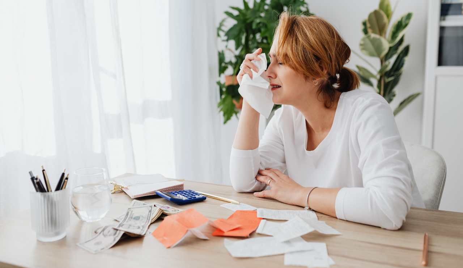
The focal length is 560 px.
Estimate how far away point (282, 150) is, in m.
1.49
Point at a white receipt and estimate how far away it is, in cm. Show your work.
Pixel: (264, 246)
Edge pixels: (225, 247), (310, 246)
Size in the image = √((310 − 225)² + (247 − 246)²) = 85 px
Physical size ≈ 15.5 cm
Depth = focal length × physical size / size in the image = 560 × 15.5 / 85 = 102.1 cm
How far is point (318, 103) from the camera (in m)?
1.40
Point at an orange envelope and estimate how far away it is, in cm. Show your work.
Pixel: (178, 226)
Edge pixels: (155, 237), (203, 215)
Size in the image = √((203 − 155)² + (237 − 215)²) = 53 px
Physical size ≈ 10.1 cm
Depth = focal length × physical size / size in the image = 560 × 10.1 / 53 = 106.7 cm
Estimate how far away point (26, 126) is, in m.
1.50
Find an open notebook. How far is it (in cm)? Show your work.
Pixel: (147, 185)
Edge pixels: (115, 181), (183, 184)
Size in the image = √((183 − 115)² + (184 − 181)²) = 68 px
Physical size ≈ 16.1 cm
Depth = focal length × physical size / size in the image = 560 × 16.1 / 68 = 132.6 cm
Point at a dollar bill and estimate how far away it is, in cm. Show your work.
Pixel: (162, 206)
Edge pixels: (114, 218), (182, 209)
Size in the image = √((182 − 114)² + (218 − 209)²) = 69 px
Physical size ≈ 14.7 cm
Depth = focal length × physical size / size in the image = 560 × 14.7 / 69 = 119.3 cm
